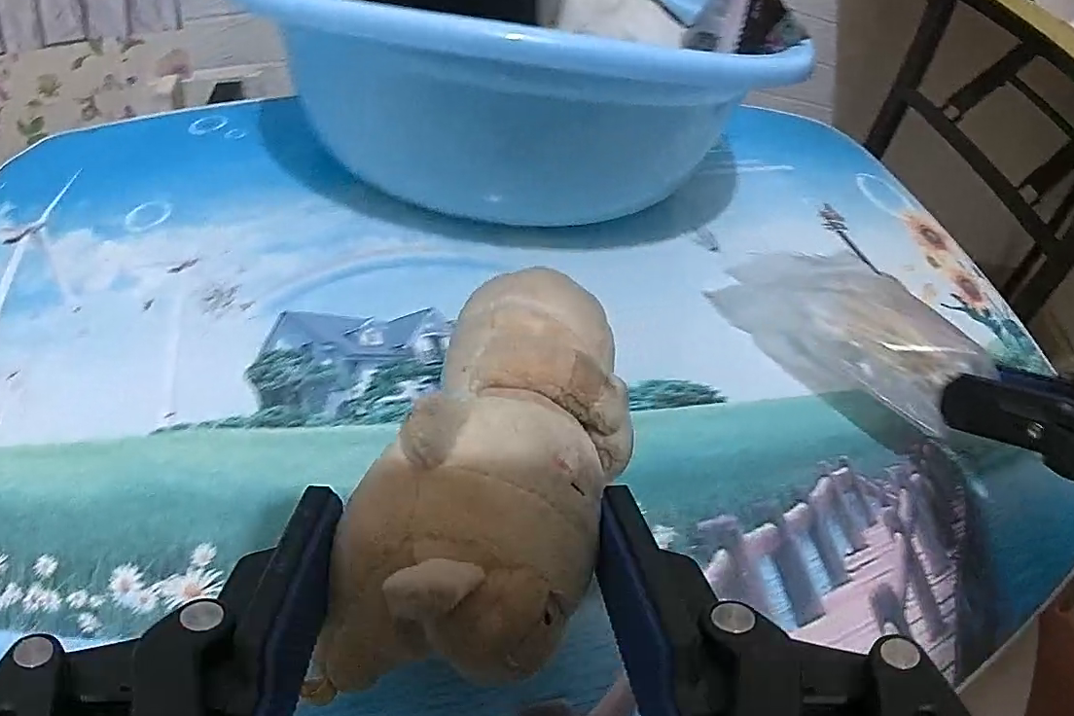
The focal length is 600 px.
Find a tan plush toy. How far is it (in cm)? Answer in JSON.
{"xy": [466, 545], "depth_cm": 8.6}
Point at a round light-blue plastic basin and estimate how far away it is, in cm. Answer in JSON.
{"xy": [460, 115], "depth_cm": 17.8}
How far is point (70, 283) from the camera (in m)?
0.199
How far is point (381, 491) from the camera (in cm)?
9.7
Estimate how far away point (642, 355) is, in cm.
19.8
